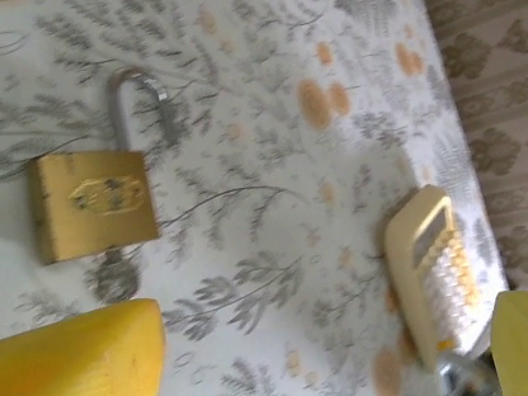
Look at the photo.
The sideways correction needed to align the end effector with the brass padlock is 87 millimeters to the left.
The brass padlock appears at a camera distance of 185 millimeters.
